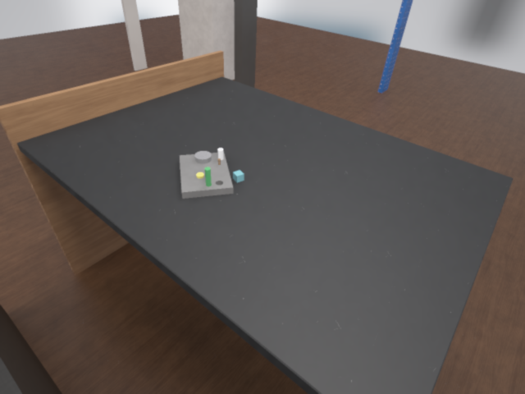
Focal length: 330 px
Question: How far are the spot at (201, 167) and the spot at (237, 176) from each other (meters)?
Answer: roughly 0.10 m

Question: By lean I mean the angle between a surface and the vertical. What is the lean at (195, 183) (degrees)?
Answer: roughly 90 degrees

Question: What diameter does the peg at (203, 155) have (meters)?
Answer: roughly 0.04 m

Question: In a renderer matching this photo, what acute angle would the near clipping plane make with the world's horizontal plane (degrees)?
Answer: roughly 52 degrees

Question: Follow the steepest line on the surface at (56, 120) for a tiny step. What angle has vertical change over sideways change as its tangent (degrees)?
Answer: roughly 90 degrees

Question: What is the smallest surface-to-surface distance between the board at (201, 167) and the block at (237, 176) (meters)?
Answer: roughly 0.01 m

